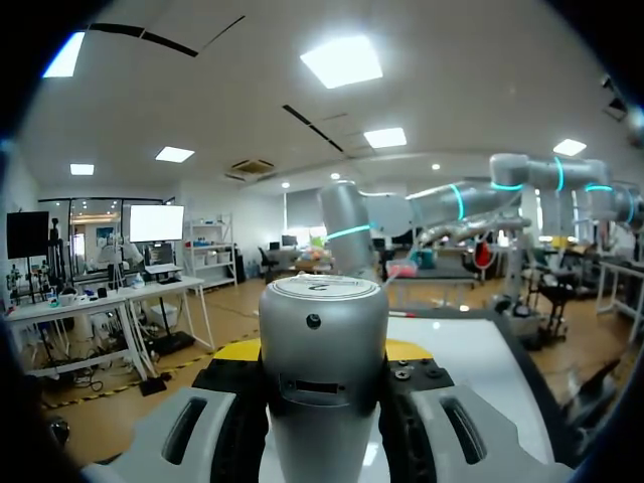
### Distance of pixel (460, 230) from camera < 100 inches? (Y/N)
Y.

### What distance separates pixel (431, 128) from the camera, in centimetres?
253.9 centimetres.

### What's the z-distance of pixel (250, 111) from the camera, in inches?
80.9 inches.

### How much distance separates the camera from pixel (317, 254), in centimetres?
244.4 centimetres.

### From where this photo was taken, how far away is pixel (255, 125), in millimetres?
2415 millimetres.

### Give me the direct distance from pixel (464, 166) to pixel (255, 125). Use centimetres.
412.3 centimetres.

